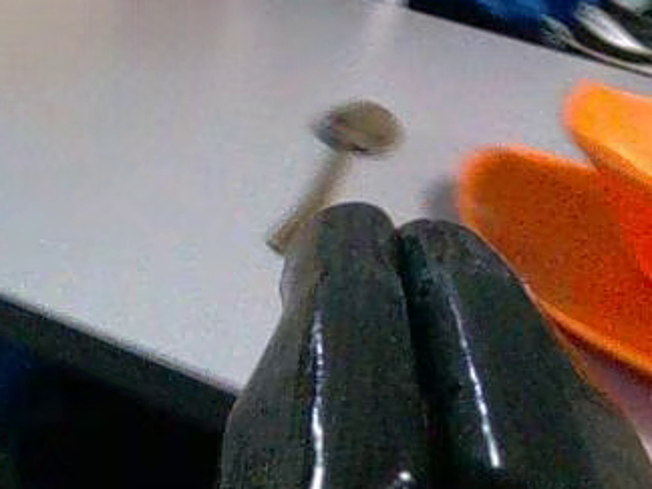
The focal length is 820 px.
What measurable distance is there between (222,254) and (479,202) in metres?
0.13

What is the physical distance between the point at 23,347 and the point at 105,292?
3.0 cm

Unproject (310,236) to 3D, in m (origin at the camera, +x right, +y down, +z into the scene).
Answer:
(-0.002, -0.001, 0.085)

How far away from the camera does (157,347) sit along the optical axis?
248 millimetres

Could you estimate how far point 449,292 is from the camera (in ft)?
0.24

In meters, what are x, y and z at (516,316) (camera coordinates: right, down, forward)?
(0.017, 0.006, 0.072)

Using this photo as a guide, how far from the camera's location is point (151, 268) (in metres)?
0.29

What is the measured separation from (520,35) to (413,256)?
89.1 centimetres

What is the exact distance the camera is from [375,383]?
64 millimetres

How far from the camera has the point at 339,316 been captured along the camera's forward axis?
0.226 feet

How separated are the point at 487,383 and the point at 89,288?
0.22 metres

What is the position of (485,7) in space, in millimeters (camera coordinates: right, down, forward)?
(178, -265, 893)

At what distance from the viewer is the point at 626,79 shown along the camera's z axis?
79.4 cm

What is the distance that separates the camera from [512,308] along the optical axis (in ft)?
0.24

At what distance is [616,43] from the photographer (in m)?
0.91

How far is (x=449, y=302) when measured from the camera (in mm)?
73

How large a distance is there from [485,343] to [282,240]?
0.845ft

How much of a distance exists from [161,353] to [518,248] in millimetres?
171
